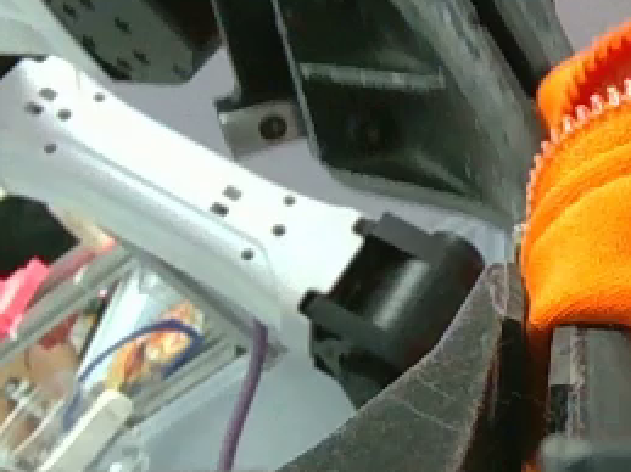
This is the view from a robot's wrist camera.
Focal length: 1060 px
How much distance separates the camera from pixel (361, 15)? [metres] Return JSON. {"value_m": 0.215}
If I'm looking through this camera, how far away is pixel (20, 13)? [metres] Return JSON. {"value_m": 0.413}
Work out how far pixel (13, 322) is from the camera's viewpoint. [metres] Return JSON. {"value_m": 1.497}
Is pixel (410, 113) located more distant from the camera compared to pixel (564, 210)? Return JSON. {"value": true}
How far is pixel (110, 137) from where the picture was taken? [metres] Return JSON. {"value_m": 0.541}
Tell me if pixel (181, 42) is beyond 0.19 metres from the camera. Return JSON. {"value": true}
